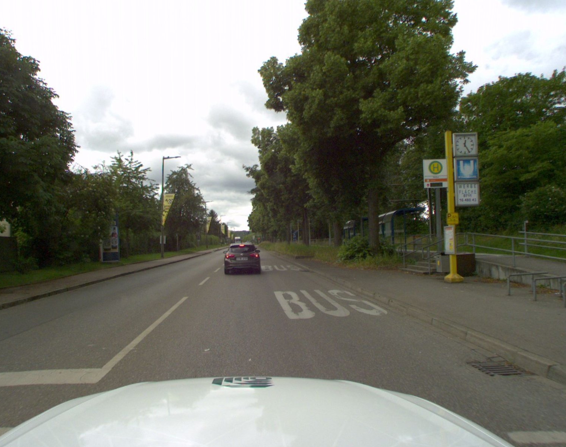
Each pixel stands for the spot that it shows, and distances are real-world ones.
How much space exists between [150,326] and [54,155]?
29.9ft

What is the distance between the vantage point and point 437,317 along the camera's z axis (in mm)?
6665

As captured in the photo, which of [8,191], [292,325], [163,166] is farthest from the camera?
[163,166]

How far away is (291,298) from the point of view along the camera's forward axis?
9679mm

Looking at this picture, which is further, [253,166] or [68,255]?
[253,166]

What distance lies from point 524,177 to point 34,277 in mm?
32621

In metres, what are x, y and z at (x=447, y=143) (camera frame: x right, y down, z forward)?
(5.12, -2.49, 12.53)

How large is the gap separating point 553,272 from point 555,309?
399 cm

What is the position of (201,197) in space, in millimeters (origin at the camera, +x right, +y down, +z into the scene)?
(-12493, -3826, 53520)

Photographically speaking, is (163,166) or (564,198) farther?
(163,166)

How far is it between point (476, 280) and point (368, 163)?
9.51 meters

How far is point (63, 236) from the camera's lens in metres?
20.0

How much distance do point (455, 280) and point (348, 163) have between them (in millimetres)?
9899

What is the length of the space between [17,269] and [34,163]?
816 centimetres

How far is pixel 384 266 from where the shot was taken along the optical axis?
17.3 m

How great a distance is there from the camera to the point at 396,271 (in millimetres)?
16376

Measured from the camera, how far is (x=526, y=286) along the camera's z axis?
36.4ft

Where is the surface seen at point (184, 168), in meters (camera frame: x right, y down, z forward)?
(-16.03, -8.62, 56.87)

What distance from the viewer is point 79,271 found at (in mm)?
18556

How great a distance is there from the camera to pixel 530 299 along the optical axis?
353 inches

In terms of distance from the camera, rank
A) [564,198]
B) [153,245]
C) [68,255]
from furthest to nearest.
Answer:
[153,245]
[564,198]
[68,255]

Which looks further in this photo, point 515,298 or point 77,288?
point 77,288

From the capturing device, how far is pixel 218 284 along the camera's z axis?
13.0 metres
